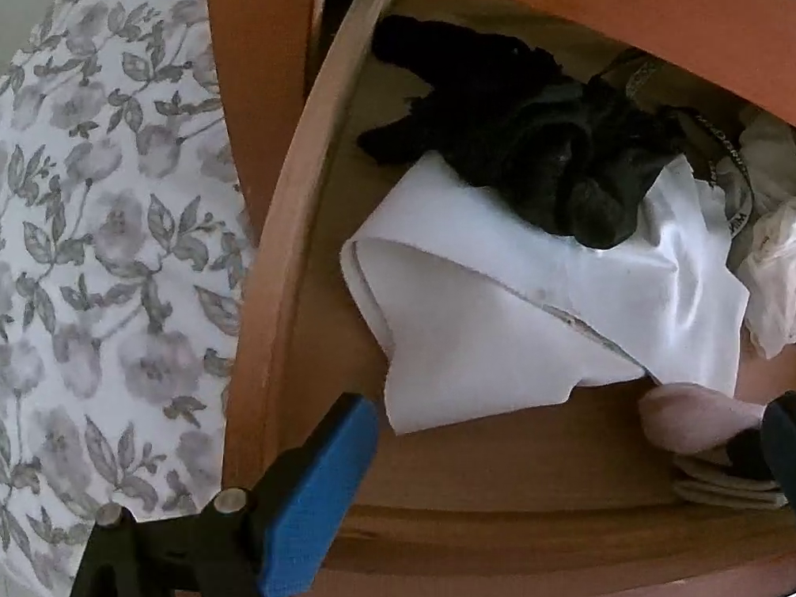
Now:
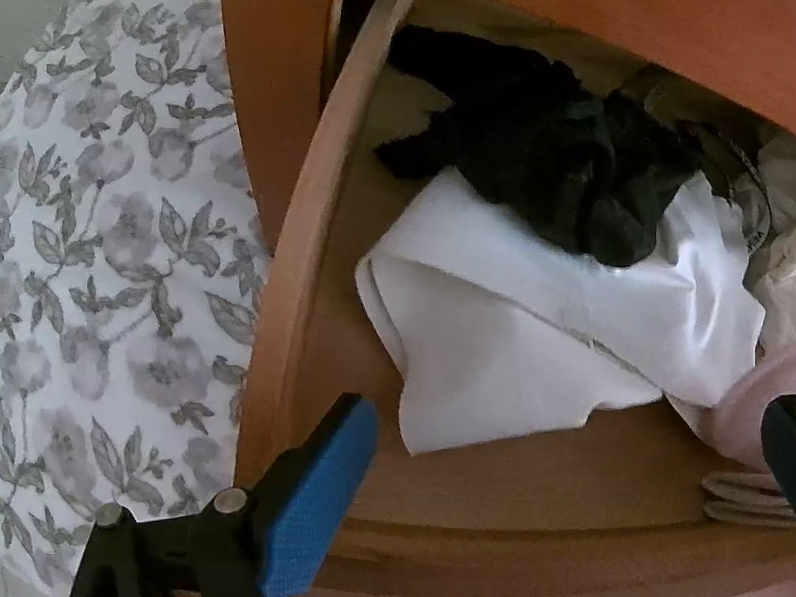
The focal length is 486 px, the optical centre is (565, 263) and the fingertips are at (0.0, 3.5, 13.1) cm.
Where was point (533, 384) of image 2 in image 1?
[516, 362]
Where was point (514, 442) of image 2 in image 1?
[498, 420]
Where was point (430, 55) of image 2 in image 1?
[412, 44]
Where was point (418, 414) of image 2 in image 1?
[404, 395]
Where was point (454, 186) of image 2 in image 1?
[435, 170]
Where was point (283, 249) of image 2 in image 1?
[267, 232]
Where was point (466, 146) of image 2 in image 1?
[446, 131]
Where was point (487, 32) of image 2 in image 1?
[468, 21]
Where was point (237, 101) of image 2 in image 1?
[224, 96]
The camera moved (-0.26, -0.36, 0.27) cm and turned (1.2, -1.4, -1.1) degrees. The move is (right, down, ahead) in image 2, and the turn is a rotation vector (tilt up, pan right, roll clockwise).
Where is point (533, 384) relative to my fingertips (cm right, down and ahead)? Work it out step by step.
In image 1: (516, 362)
Lens distortion: too large to triangulate
Estimated depth ≈ 15.6 cm
Right of the camera = (x − centre x) × depth ÷ focal length = (533 − 565) × 15.6 ÷ 486 = -1.0 cm
Down from the camera = (y − centre y) × depth ÷ focal length = (384 − 263) × 15.6 ÷ 486 = 3.9 cm
From the fingertips = (right, down, depth) − fingertips = (-1.0, 3.9, 15.6) − (0.0, 3.5, 13.1) = (-1.0, 0.4, 2.5) cm
Is that point where the fingertips would close? no
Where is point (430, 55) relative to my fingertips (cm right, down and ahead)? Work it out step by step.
In image 1: (412, 44)
Lens distortion: too large to triangulate
Estimated depth ≈ 22.0 cm
Right of the camera ≈ -6.7 cm
Down from the camera ≈ -10.3 cm
From the fingertips = (right, down, depth) − fingertips = (-6.7, -10.3, 22.0) − (0.0, 3.5, 13.1) = (-6.7, -13.8, 8.9) cm
Is that point where the fingertips would close? no
